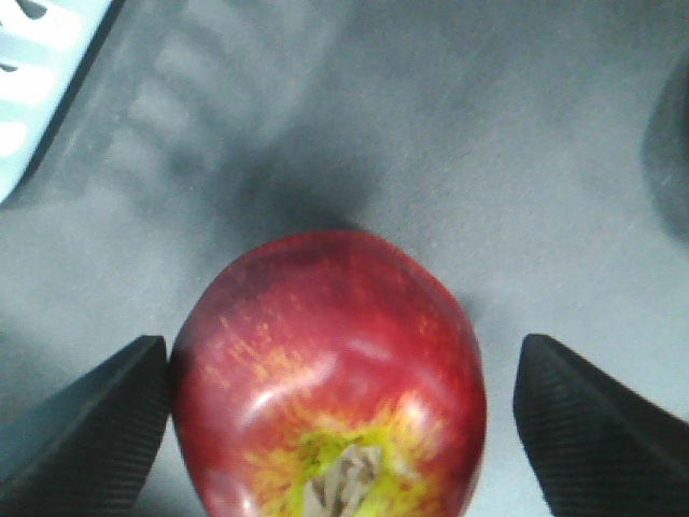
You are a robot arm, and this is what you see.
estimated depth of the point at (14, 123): 161 mm
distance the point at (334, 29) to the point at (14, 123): 101 mm
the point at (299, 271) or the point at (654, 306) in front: the point at (299, 271)
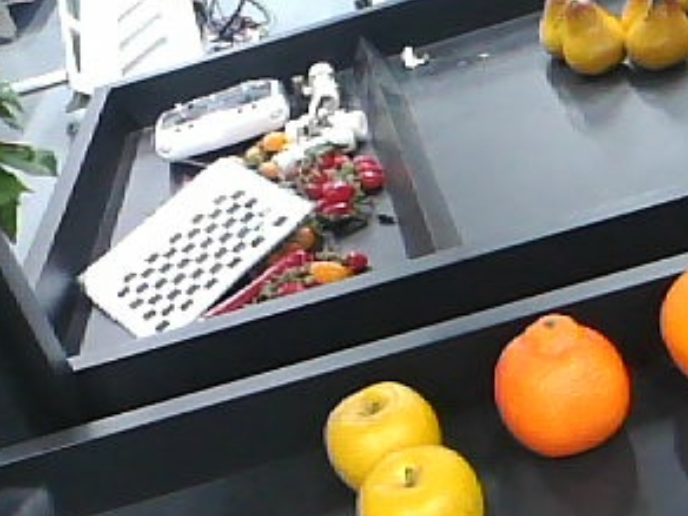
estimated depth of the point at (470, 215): 1140 mm
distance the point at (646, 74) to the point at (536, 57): 171 mm
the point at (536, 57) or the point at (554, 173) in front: the point at (554, 173)
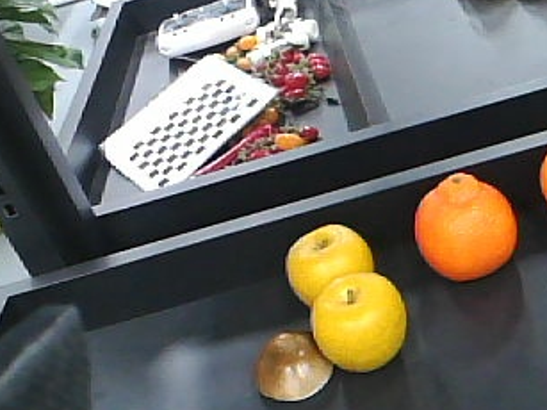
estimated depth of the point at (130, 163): 1176 mm
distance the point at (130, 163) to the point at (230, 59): 263 mm
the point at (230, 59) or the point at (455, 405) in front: the point at (455, 405)
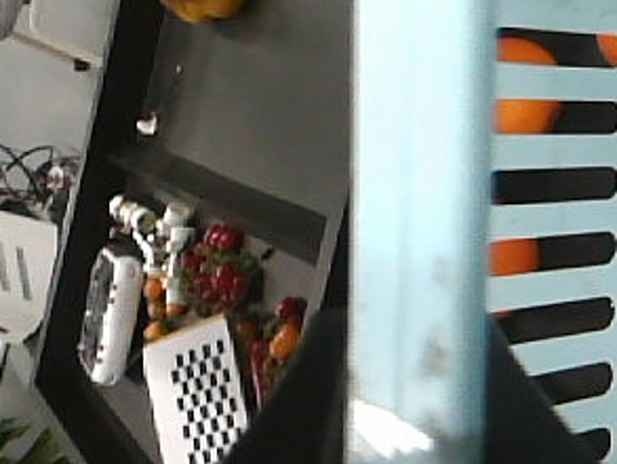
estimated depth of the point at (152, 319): 1384 mm
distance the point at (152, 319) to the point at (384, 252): 1319 mm
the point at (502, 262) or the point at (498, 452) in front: the point at (498, 452)
